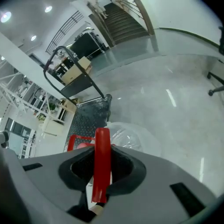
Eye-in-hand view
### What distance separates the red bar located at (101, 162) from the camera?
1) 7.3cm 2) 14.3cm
1) 7.3cm

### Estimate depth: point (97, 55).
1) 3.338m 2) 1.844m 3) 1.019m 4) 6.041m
2) 1.844m

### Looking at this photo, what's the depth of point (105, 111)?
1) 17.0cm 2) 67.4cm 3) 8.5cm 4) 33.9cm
2) 67.4cm

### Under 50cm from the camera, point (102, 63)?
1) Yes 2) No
2) No

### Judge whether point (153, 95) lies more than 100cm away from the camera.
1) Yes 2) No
2) No

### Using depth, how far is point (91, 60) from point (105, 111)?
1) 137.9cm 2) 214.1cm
2) 214.1cm

